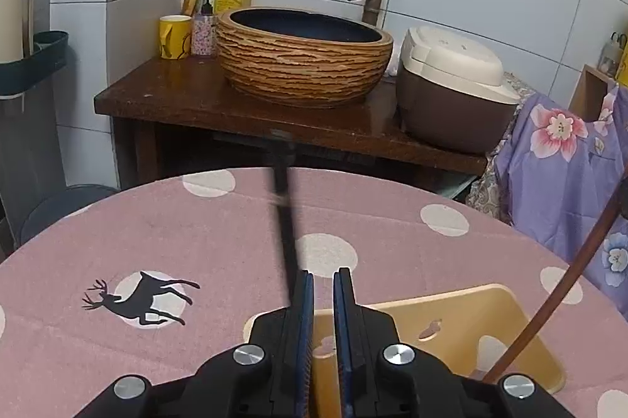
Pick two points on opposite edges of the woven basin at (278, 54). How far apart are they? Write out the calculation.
Real size ≈ 33.2 cm
Edge pixels: (217, 42), (382, 74)
Size in pixels = √((382 - 217)² + (74 - 42)²) = 168 px
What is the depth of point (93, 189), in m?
0.82
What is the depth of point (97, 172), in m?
0.83
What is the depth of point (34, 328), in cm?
25.4
